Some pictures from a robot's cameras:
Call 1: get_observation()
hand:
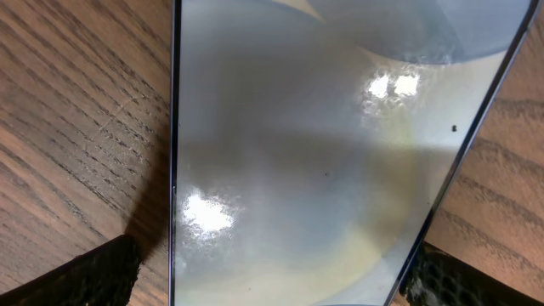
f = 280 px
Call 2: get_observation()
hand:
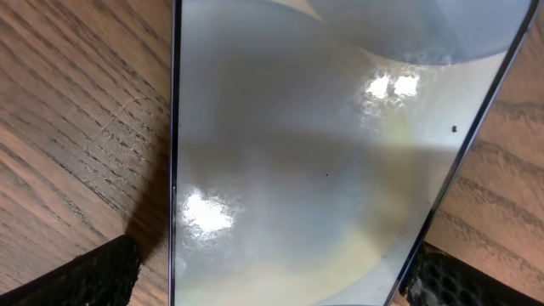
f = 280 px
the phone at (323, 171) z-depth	0.086 m
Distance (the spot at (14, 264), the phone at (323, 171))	0.119 m
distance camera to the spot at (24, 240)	0.098 m
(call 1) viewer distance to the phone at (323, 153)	0.084 m
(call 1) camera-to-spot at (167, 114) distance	0.079 m
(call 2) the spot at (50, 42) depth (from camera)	0.071 m
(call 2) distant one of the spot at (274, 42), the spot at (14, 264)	The spot at (14, 264)
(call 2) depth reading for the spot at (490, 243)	0.096 m
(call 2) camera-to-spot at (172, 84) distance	0.075 m
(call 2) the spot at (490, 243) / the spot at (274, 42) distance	0.100 m
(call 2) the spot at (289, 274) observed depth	0.103 m
